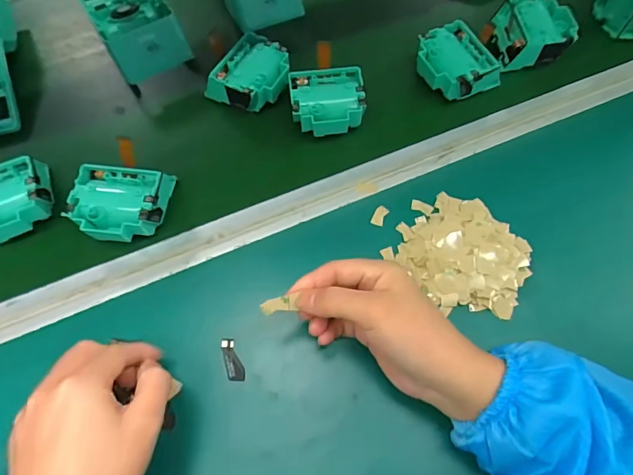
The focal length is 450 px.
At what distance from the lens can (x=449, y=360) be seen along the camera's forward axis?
0.30 meters

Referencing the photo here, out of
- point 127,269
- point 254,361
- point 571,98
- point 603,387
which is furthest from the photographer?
point 571,98

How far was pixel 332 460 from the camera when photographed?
1.127 feet

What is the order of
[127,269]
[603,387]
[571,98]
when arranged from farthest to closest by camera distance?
[571,98] → [127,269] → [603,387]

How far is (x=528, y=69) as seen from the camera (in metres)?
0.49

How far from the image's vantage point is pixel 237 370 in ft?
1.22

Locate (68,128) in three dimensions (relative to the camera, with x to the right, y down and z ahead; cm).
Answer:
(-26.6, -11.7, 48.7)

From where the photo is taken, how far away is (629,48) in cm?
49.2

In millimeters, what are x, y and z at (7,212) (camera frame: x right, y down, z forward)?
(-277, -23, 411)

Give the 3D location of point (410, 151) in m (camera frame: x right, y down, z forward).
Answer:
(0.096, -0.088, 0.454)

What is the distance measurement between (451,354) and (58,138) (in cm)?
44.6

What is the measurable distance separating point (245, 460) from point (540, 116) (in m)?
0.43

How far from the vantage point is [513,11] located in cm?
48.4

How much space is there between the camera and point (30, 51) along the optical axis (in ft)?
1.76

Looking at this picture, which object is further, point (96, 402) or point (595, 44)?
point (595, 44)

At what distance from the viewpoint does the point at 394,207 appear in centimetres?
42.8

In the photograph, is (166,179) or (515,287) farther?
(166,179)

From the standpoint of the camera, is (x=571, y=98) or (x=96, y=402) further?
(x=571, y=98)

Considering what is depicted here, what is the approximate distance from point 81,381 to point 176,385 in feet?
0.33

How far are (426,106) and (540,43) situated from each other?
0.13m

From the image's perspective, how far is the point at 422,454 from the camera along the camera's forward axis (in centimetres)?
34.5

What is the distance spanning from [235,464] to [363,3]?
538mm

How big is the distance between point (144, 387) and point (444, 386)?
19.8 centimetres
